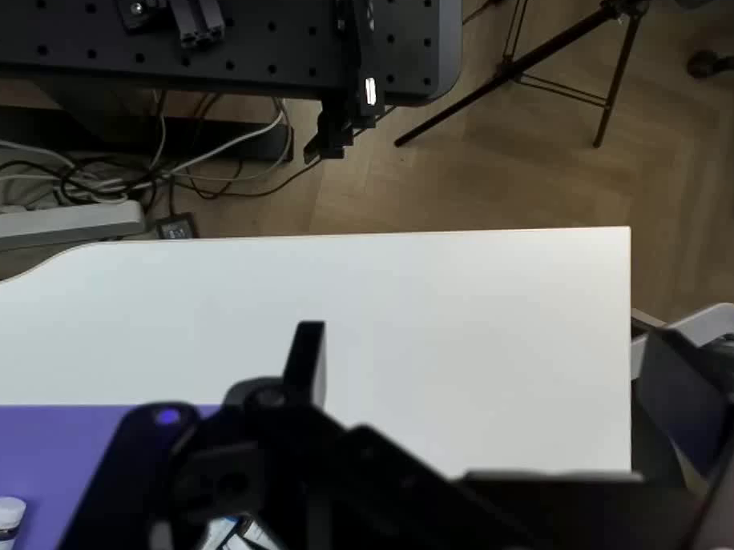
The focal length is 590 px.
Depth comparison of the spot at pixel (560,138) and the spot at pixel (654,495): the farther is the spot at pixel (560,138).
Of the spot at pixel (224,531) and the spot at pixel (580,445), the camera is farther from the spot at pixel (580,445).
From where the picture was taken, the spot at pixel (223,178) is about 118.5 centimeters away.
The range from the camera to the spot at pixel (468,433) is 52.7 centimeters.
